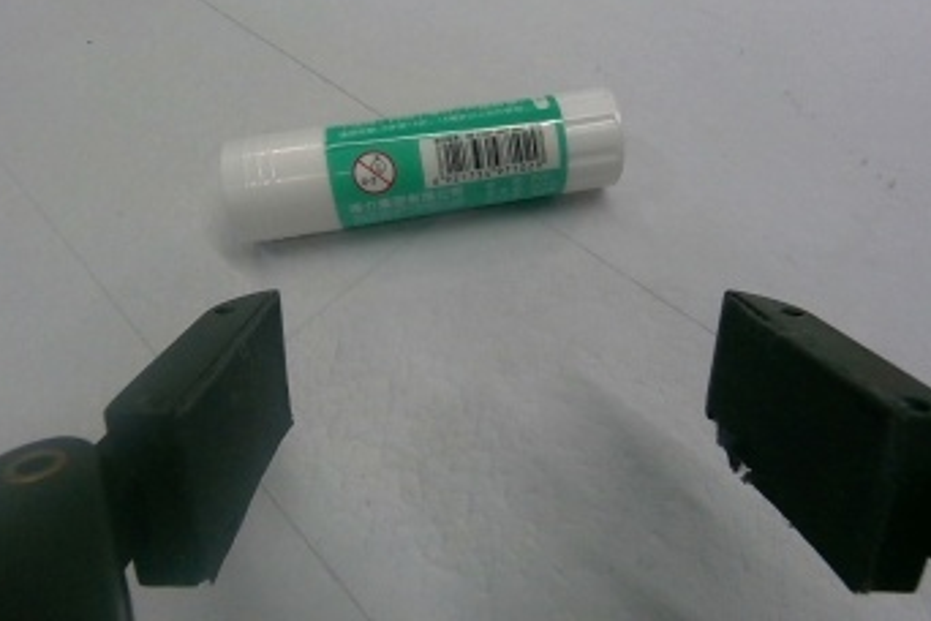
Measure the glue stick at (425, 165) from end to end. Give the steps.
Actual span ≈ 9.6 cm
Edges: (223, 193), (622, 138)
Apparent span = sqrt((622 - 223)^2 + (193 - 138)^2) = 403 px
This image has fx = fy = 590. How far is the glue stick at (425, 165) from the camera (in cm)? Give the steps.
Depth = focal length * actual span / apparent span = 590 * 9.6 / 403 = 14.1 cm
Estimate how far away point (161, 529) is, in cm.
6.6
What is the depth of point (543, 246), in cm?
15.1
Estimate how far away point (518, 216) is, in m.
0.16
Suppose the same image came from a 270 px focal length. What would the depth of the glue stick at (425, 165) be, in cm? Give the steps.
Depth = focal length * actual span / apparent span = 270 * 9.6 / 403 = 6.4 cm
